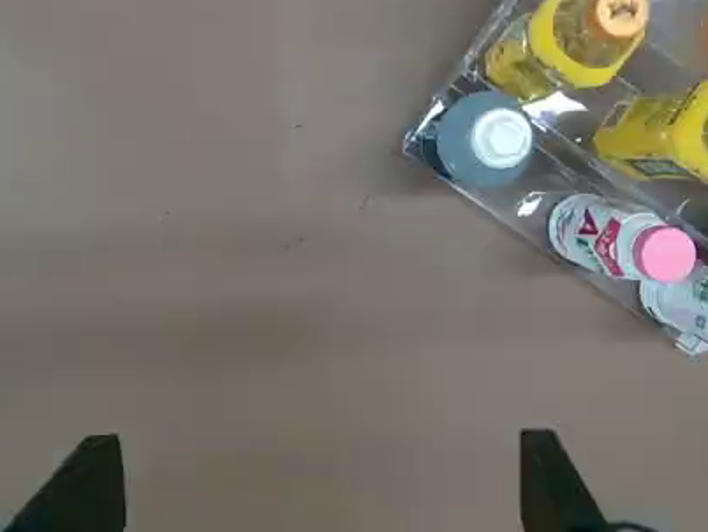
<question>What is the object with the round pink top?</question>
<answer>It is a bottle with a pink cap and a mostly white label.</answer>
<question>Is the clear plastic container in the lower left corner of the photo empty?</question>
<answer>No, it's at the upper right and holds bottles.</answer>
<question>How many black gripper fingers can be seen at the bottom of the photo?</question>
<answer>There are two black gripper fingers.</answer>
<question>In this picture, the blue bottle at <485, 140> is left of the gripper or right?</question>
<answer>Right.</answer>
<question>Teleop check — nudging the hand 60 centimeters forward, would it still be short of the blue bottle at <485, 140>?</question>
<answer>No.</answer>
